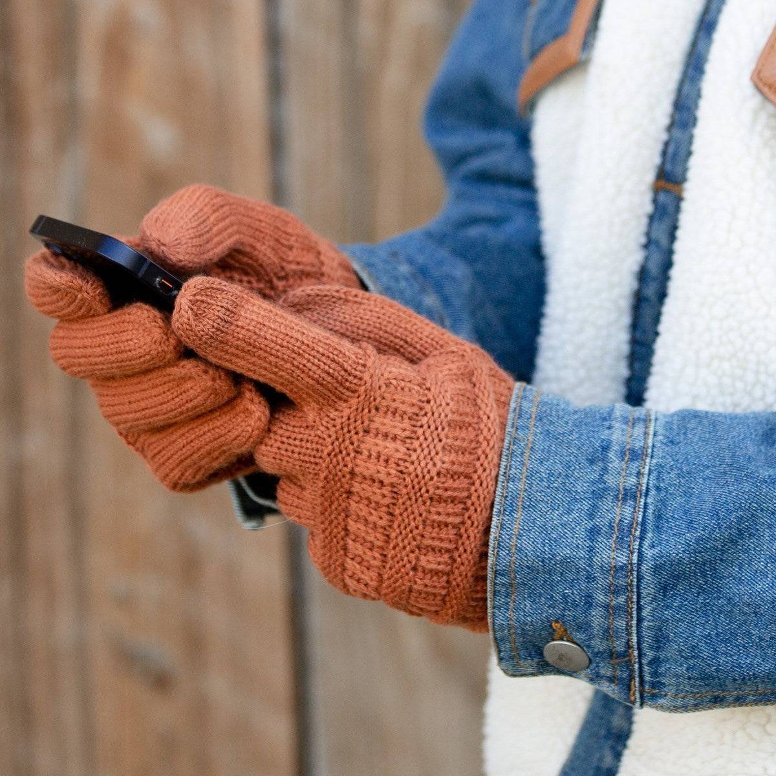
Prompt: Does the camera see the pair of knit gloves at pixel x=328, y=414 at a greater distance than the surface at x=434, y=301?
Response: no

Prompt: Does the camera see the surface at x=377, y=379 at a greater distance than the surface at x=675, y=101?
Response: no

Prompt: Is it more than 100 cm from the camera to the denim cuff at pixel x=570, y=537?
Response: no

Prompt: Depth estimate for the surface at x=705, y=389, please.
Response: 53.9 cm, roughly.

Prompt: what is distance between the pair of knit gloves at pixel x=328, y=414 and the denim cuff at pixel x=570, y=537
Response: The distance is about 10.5 cm.

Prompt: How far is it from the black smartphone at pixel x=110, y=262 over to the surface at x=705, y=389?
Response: Roughly 25.5 cm in a straight line.

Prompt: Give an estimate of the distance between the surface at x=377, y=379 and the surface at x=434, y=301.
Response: About 12.5 cm apart.

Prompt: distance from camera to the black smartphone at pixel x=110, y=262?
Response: It's about 47.4 cm away.

